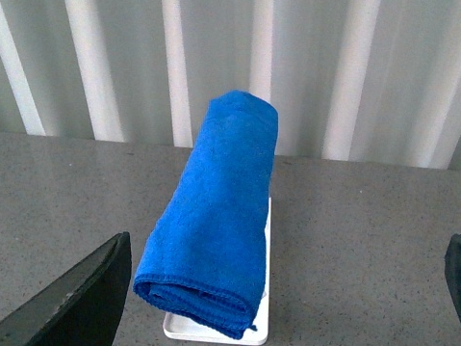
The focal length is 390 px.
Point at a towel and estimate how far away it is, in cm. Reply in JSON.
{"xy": [217, 211], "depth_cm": 31.6}
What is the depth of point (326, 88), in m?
0.65
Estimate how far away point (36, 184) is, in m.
0.61
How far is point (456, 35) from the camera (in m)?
0.58
